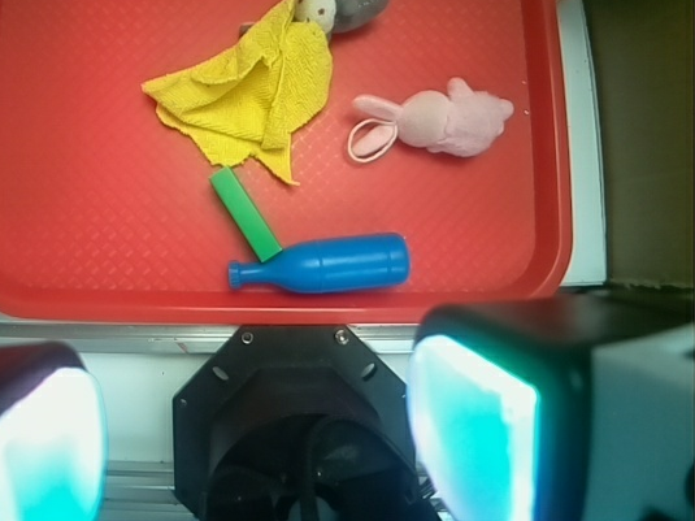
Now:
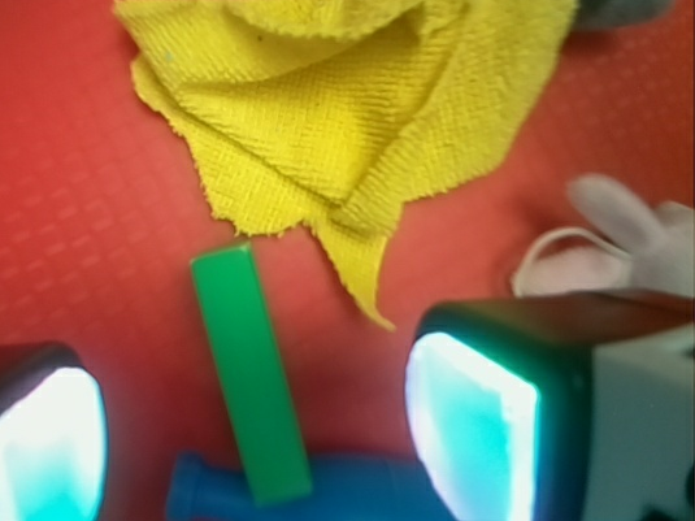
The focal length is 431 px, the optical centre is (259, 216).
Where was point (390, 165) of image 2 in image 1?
[273, 118]
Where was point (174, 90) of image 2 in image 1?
[179, 116]
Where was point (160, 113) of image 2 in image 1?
[175, 127]
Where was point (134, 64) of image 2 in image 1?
[157, 110]
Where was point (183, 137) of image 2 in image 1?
[188, 134]
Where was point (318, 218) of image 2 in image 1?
[256, 150]
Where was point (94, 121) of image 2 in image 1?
[146, 139]
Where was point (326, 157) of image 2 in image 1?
[250, 123]
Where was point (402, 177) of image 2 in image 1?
[280, 121]
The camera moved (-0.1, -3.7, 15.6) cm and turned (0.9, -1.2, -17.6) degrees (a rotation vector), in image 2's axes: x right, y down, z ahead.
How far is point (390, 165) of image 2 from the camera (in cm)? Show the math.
In image 1: (273, 118)
Lens distortion: small
Corrected for the turn = (273, 118) rotated by (-0.9, 1.2, 17.6) degrees = (310, 135)
Shift in x = 310 − 390 = -80 px
Pixels from centre = 310 − 259 = 51 px
Depth = (focal length × move right − pixels from centre × move ahead) / shift = (431 × (-0.1) − 51 × 15.6) / (-80) = (-43.1 − 795.6) / (-80) = -838.7 / (-80) = 10.5 cm
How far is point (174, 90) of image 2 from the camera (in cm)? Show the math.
In image 1: (179, 116)
Lens distortion: small
Corrected for the turn = (179, 116) rotated by (-0.9, 1.2, 17.6) degrees = (221, 105)
Shift in x = 221 − 174 = 47 px
Pixels from centre = 221 − 259 = -38 px
Depth = (focal length × move right − pixels from centre × move ahead) / shift = (431 × (-0.1) − (-38) × 15.6) / 47 = (-43.1 − (-592.8)) / 47 = 549.7 / 47 = 11.7 cm
